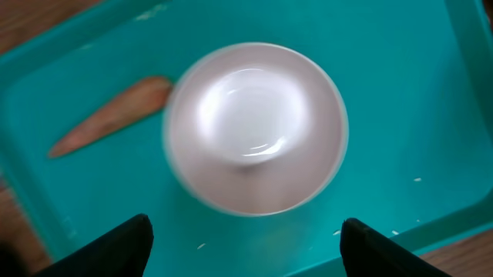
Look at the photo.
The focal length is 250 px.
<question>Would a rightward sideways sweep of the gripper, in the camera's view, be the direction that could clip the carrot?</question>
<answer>No</answer>
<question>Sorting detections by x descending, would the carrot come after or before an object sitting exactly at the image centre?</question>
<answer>After</answer>
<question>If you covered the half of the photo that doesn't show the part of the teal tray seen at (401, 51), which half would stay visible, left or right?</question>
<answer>Right</answer>
